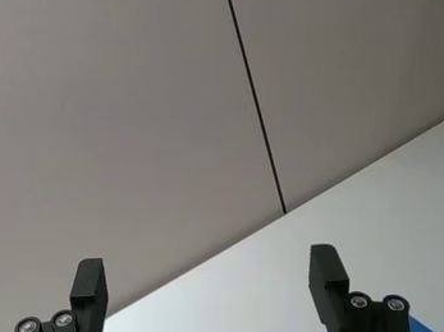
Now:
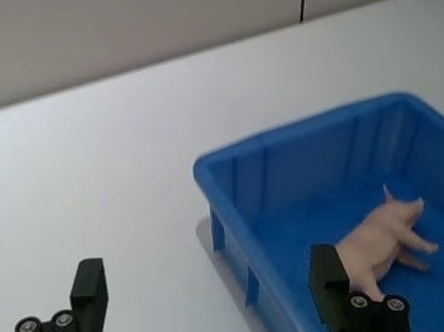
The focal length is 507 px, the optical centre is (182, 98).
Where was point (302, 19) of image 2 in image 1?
[285, 210]
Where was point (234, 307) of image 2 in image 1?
out of view
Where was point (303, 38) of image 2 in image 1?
[288, 232]
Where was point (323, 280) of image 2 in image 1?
on the gripper
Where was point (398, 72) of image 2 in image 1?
[389, 253]
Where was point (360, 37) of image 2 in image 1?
[344, 218]
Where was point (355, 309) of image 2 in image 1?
on the gripper
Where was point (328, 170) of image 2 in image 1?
out of view
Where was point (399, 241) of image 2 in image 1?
out of view
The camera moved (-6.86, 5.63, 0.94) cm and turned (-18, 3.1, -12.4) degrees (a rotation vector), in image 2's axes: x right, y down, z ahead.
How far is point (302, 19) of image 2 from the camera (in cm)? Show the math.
Same point in image 1: (285, 210)
Lens distortion: small
Without the rotation = (285, 210) rotated by (18, -3.1, 12.4) degrees = (246, 66)
Parallax in x = 246 − 302 = -56 px
Pixels from centre = 246 − 182 = 64 px
Depth = (focal length × move right − pixels from centre × move ahead) / parallax = (507 × (-6.86) − 64 × 0.94) / (-56) = (-3478.02 − 60.16) / (-56) = -3538.18 / (-56) = 63.2 cm
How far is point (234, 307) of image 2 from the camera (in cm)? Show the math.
Same point in image 1: out of view, so can't triangulate
Depth ≈ 32.3 cm
